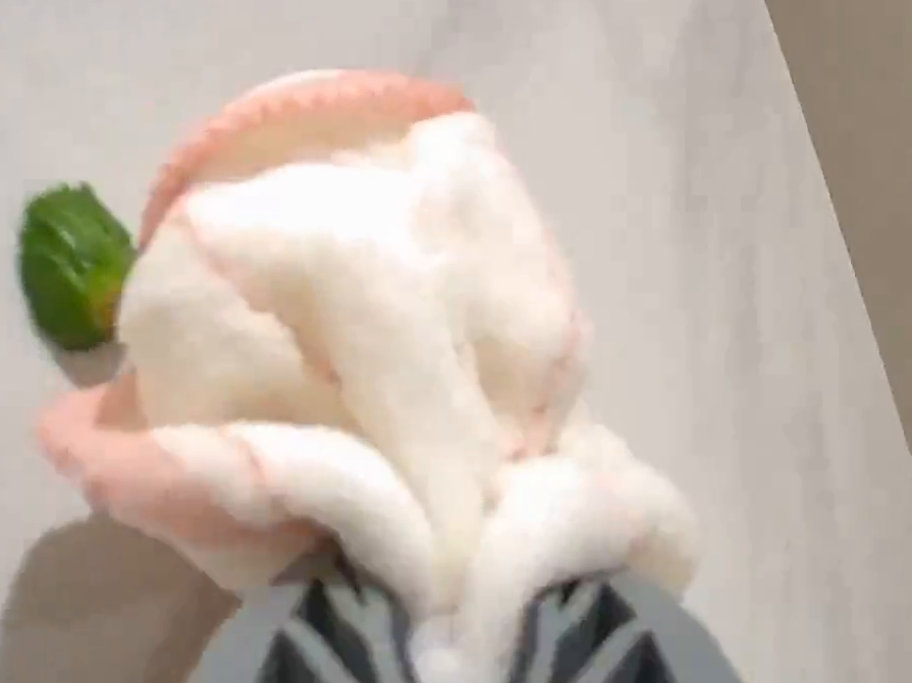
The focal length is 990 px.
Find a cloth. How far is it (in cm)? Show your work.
Pixel: (346, 322)
Edge pixels: (207, 571), (558, 250)
Span in pixels = √((558 - 207)² + (571 - 250)²) = 476 px
True span ≈ 5.1 cm
Depth = focal length · true span / span in pixels = 990 · 5.1 / 476 = 10.6 cm
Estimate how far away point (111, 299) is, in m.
0.127
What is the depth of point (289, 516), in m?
0.093
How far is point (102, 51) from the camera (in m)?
0.147
